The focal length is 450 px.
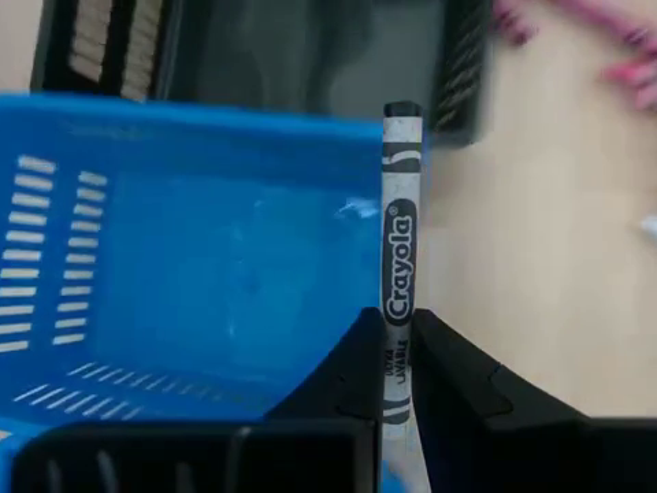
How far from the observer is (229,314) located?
0.20 metres

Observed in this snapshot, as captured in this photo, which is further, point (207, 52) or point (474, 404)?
point (207, 52)

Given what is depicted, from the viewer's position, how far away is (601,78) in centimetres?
17.2

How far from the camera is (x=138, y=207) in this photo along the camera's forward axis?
206mm

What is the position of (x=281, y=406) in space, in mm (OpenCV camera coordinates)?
(-6, 22, 62)

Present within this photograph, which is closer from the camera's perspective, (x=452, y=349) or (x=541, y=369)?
(x=452, y=349)

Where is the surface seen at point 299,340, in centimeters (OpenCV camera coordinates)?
(-1.2, 3.9, 18.8)

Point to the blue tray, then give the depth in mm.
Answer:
(185,275), 200 mm

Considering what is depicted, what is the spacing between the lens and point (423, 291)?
18.1 cm

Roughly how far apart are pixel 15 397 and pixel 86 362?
0.04 meters

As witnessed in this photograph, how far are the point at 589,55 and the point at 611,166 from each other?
0.05m

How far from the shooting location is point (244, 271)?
195 millimetres

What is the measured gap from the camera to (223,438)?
35 millimetres

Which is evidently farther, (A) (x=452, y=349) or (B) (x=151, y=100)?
(B) (x=151, y=100)

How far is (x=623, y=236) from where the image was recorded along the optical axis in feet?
0.55

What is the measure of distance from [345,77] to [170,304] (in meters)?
0.13

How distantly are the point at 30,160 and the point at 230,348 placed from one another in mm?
105

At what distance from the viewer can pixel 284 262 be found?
19.2 cm
